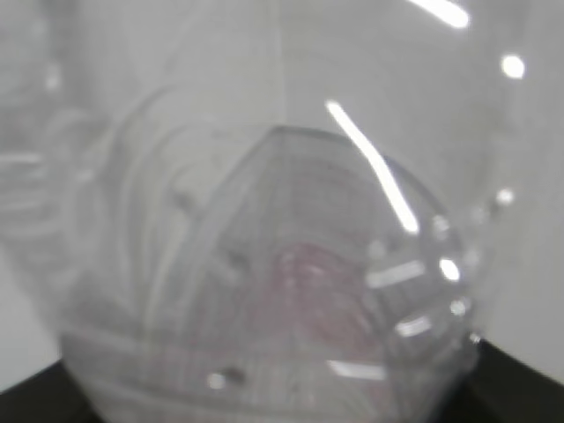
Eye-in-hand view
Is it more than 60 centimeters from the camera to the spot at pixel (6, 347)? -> No
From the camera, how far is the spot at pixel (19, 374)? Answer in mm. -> 333 millimeters or so.
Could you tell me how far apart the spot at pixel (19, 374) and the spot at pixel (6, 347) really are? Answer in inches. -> They're about 1.2 inches apart.
